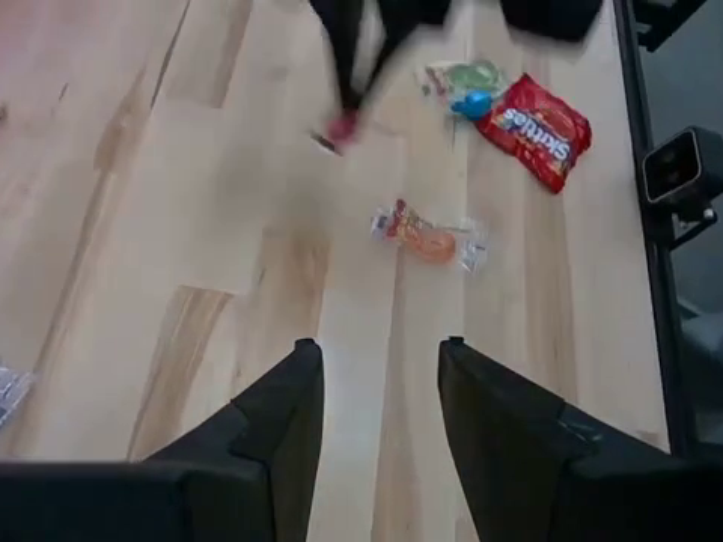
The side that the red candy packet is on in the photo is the right.
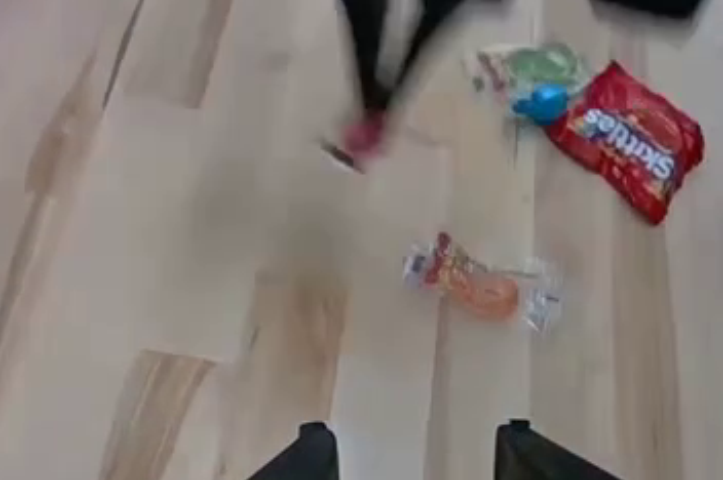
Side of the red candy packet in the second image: right.
